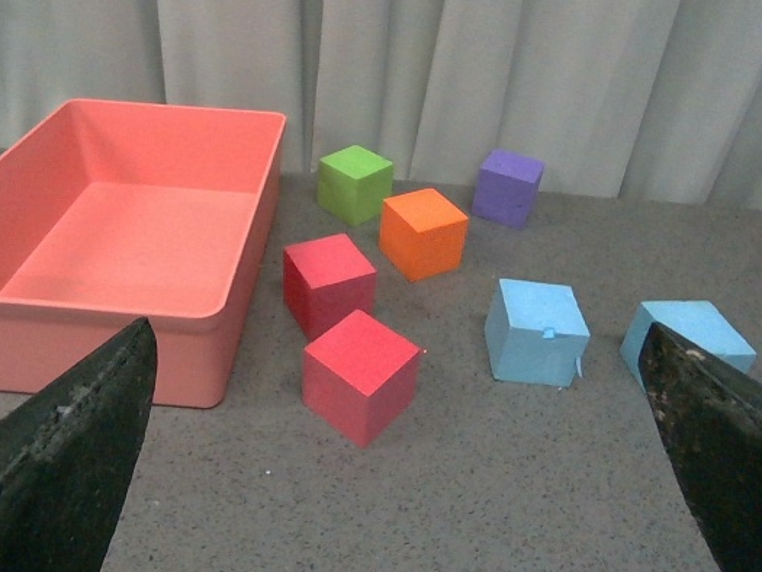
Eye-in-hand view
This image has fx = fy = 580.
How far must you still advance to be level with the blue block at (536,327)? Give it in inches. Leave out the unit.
10.2
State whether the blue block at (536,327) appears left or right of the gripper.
right
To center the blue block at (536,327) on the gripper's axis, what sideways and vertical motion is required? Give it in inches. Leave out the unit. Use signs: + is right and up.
(5.4, -8.2)
